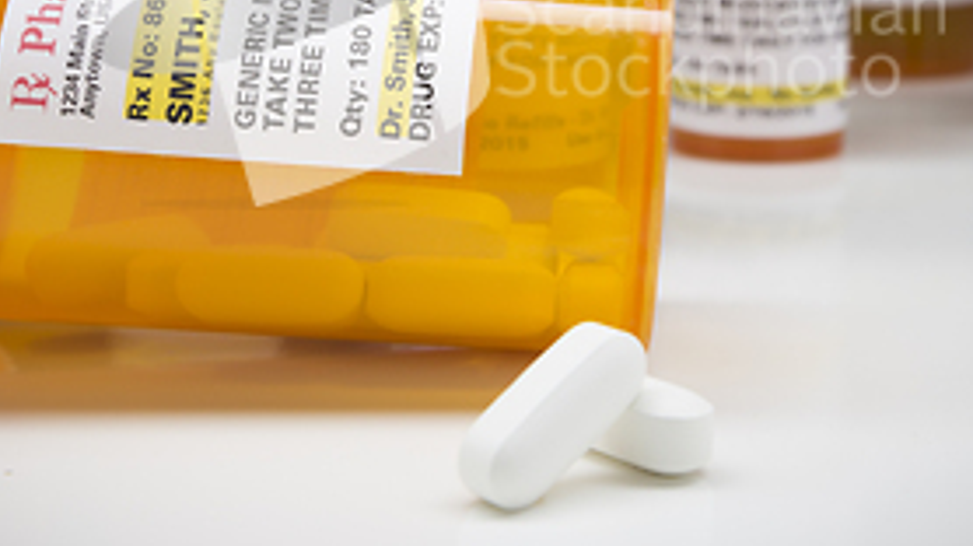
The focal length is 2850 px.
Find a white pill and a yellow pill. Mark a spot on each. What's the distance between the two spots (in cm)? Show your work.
White pill: pixel (551, 414), depth ≈ 23.7 cm
Yellow pill: pixel (463, 299), depth ≈ 26.1 cm
Gap in the image plane ≈ 1.0 cm
Depth gap = 26.1 - 23.7 = 2.4 cm
Straight-line distance = √(gap in the image plane² + depth gap²) = √(1.0² + 2.4²) = 2.6 cm
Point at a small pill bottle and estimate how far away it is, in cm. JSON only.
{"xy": [187, 127], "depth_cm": 25.5}
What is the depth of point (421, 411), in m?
0.26
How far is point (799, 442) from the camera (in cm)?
25.4
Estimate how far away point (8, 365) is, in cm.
26.8
